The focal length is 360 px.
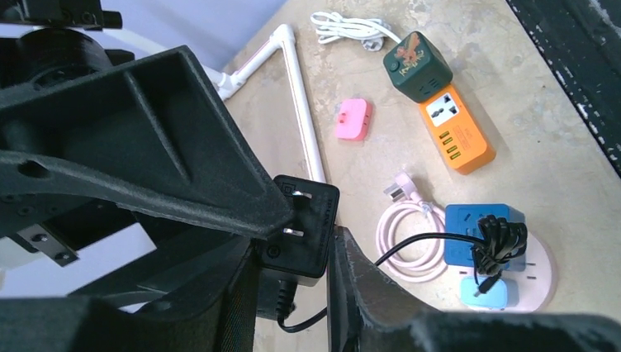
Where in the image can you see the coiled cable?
(416, 269)

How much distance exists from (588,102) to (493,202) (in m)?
0.138

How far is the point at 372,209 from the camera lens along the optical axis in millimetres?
517

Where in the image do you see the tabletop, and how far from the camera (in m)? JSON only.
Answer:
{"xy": [583, 183], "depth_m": 0.346}

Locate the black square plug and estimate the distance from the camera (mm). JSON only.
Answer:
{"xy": [298, 229], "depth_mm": 123}

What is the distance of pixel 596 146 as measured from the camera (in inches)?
13.58

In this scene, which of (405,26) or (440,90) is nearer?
(440,90)

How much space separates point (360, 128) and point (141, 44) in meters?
0.467

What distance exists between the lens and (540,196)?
0.370 meters

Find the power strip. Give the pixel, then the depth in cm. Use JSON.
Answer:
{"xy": [457, 131], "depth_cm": 41.9}

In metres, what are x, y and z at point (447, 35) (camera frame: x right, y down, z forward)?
(0.192, -0.196, 0.491)

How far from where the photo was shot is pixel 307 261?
0.344 ft

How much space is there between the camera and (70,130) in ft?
0.408

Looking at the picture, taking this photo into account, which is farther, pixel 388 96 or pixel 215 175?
pixel 388 96

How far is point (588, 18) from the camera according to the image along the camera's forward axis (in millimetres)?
369

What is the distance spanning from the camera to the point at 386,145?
52.5 cm

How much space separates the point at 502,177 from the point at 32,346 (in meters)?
0.444

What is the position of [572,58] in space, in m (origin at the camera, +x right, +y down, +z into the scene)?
(0.284, -0.127, 0.374)

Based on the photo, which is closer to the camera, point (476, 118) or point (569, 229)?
point (569, 229)

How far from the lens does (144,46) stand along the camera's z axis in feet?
2.286

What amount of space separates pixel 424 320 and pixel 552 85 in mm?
451
